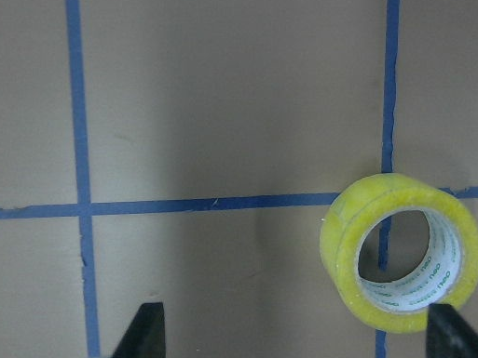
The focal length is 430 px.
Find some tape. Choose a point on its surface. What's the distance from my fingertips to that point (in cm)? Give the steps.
Where the fingertips would meet: pixel (292, 313), depth ≈ 16.0 cm
Tape: pixel (393, 306), depth ≈ 32.7 cm
Forward = object depth - fingertip depth = 32.7 - 16.0 = 16.7 cm
Right of the fingertips ≈ 9.0 cm
Down from the fingertips ≈ 5.4 cm
Straight-line distance = √(forward² + right² + down²) = √(16.7² + 9.0² + 5.4²) = 19.7 cm
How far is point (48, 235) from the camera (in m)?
0.338
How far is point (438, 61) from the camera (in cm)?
34.2
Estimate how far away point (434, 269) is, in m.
0.346
